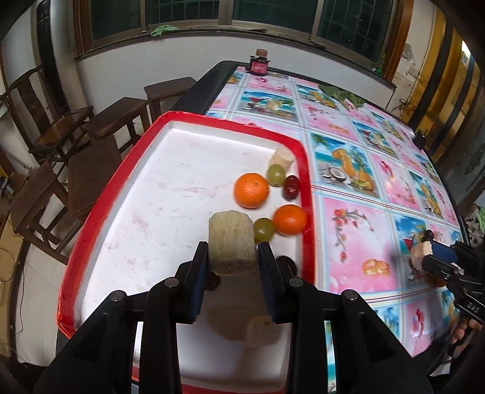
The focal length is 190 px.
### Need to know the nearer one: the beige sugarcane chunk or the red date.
The beige sugarcane chunk is the nearer one.

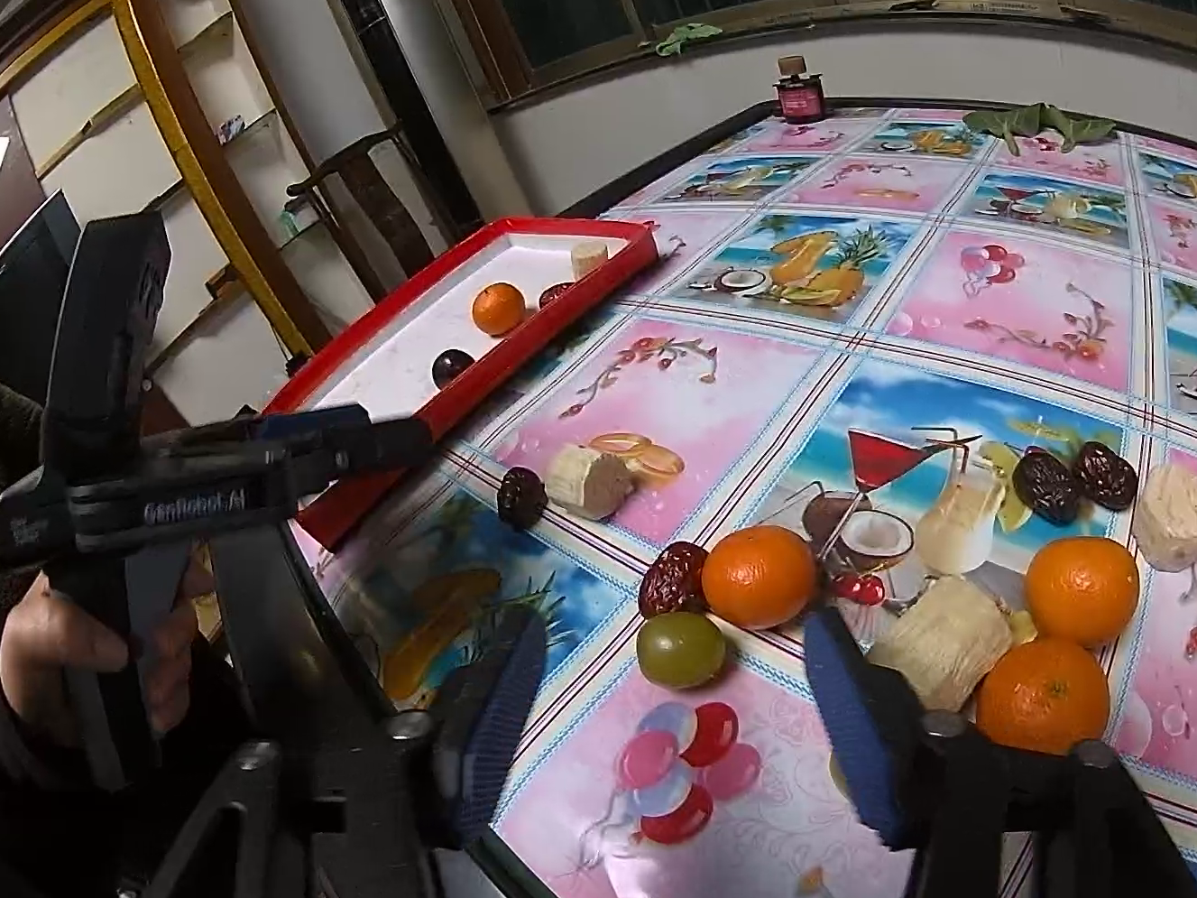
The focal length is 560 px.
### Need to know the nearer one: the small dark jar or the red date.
The red date is the nearer one.

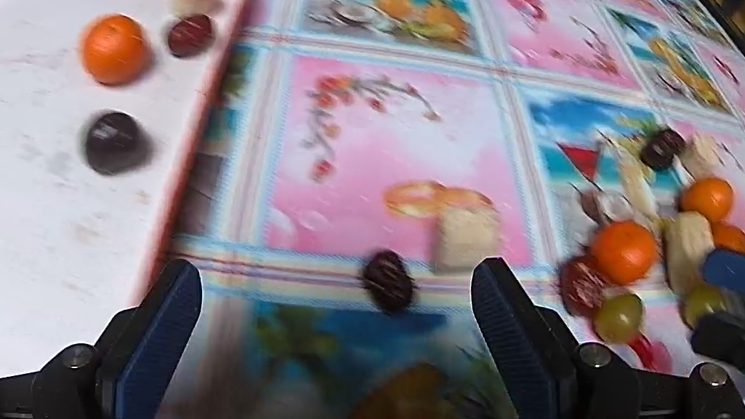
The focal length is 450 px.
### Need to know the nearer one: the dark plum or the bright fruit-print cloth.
The dark plum is the nearer one.

